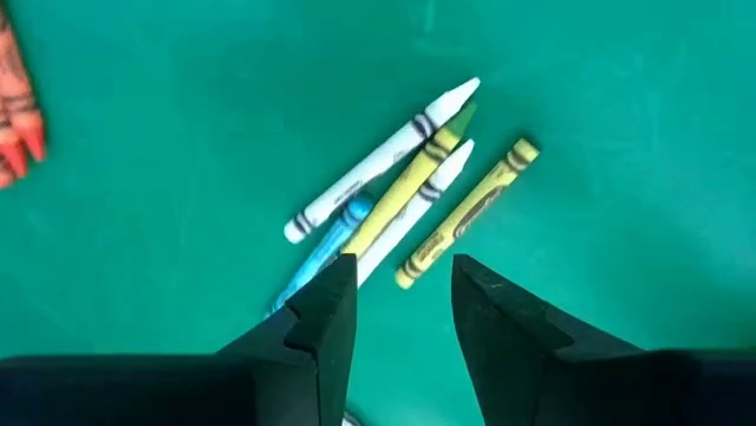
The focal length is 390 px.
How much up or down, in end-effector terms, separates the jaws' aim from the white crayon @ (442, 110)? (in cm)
4.0 centimeters up
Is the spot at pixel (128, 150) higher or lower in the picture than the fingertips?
higher
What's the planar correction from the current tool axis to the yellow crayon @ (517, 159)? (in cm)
4.3 centimeters to the right, then 2.2 centimeters up
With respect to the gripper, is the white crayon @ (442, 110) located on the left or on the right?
right
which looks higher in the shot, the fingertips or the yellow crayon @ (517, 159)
the yellow crayon @ (517, 159)
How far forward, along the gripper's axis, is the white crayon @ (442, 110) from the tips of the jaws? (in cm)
4.5 centimeters
